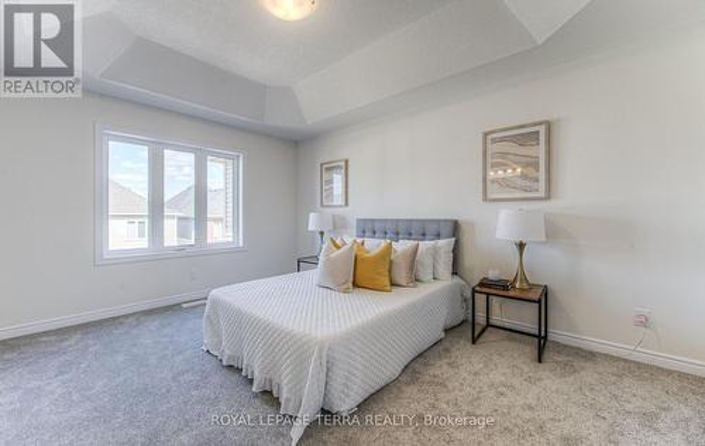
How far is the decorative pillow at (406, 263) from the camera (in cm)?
266.6
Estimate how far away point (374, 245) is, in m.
3.146
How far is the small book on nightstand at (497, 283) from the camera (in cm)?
261.1
